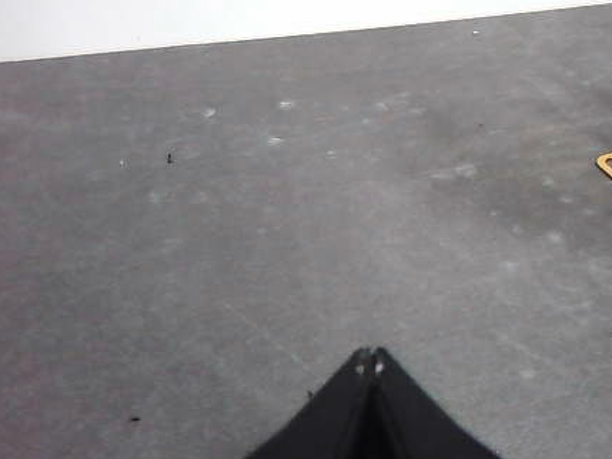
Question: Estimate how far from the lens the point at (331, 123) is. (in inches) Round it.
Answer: About 21 in.

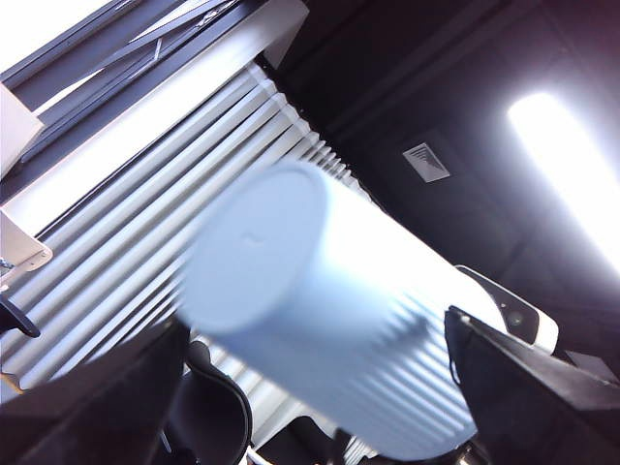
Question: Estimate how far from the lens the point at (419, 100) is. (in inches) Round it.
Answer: About 118 in.

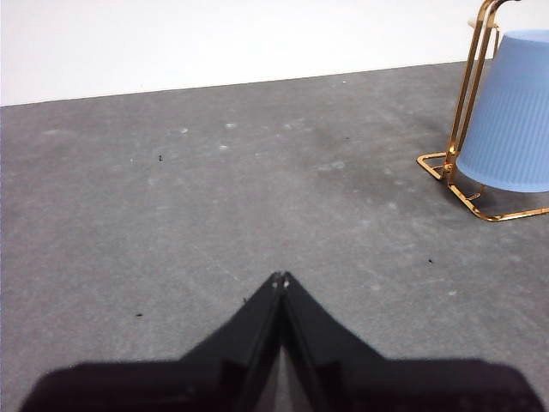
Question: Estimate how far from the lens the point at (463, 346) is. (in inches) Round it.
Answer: About 10 in.

